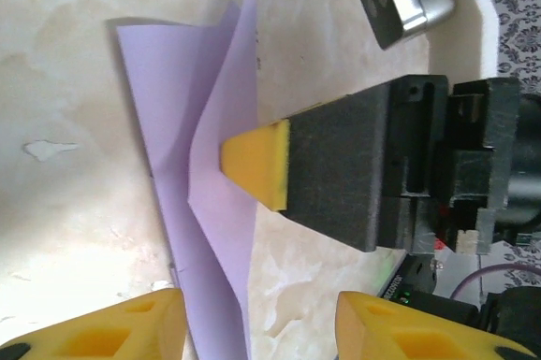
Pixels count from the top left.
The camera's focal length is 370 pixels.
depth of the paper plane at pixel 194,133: 165 mm.
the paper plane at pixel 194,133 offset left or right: 30 mm left.
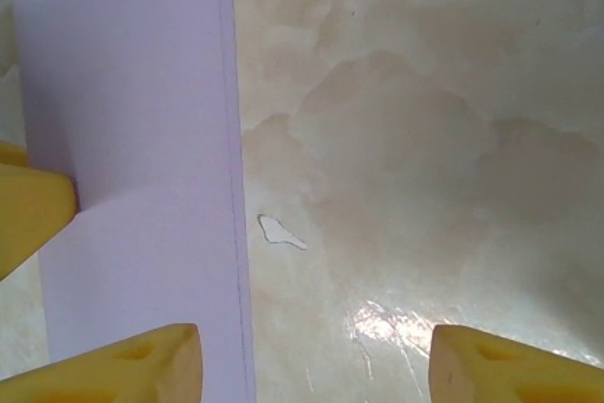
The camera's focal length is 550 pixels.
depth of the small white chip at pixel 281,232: 143 mm.
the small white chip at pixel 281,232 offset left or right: 9 mm left.
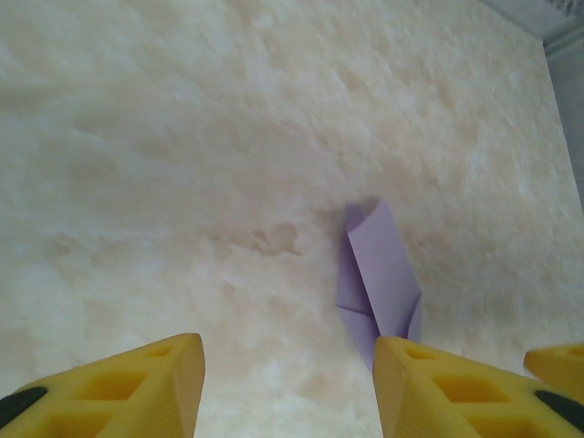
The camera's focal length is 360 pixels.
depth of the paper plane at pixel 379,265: 333 mm.
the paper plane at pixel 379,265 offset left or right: 84 mm right.
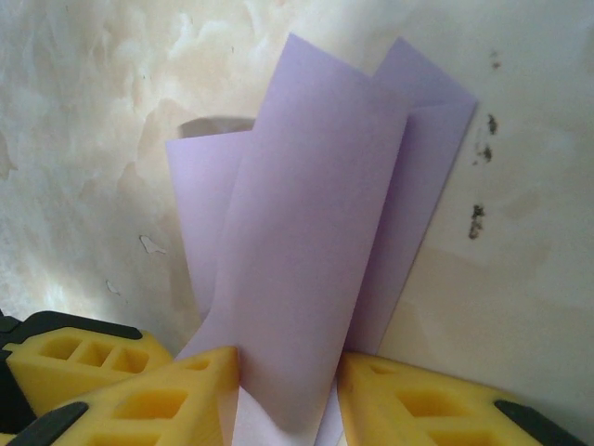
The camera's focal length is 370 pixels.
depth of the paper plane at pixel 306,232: 76 mm.
